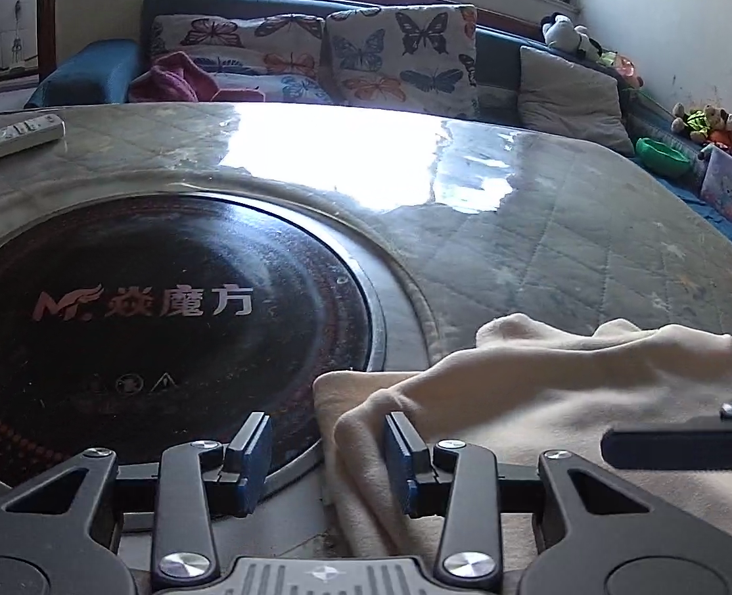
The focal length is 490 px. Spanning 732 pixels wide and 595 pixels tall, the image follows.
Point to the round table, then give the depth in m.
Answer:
(555, 239), 0.354 m

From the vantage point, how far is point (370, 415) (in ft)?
0.533

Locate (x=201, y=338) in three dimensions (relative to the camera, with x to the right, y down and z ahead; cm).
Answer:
(-7.4, 1.8, 21.2)

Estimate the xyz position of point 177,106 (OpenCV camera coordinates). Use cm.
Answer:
(-19.5, -20.3, 46.1)

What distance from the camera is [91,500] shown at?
70 millimetres

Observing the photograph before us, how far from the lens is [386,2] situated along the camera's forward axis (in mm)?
2040

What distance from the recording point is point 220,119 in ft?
1.441

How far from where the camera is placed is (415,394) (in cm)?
17.3

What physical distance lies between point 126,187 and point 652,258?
423mm

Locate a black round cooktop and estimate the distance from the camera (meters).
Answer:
(154, 331), 0.209 meters

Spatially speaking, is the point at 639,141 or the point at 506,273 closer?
the point at 506,273

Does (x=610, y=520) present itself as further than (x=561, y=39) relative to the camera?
No

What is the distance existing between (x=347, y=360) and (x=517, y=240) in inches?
7.08

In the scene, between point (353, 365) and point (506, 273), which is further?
point (506, 273)

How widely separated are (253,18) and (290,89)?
15.82 inches

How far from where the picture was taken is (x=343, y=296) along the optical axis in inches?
10.06

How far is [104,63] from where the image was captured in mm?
1079

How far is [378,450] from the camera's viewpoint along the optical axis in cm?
15.5

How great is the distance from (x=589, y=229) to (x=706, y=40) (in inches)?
94.11

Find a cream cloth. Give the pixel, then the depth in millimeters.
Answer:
[555, 397], 187 millimeters

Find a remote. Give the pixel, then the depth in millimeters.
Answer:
(3, 141), 316 millimeters
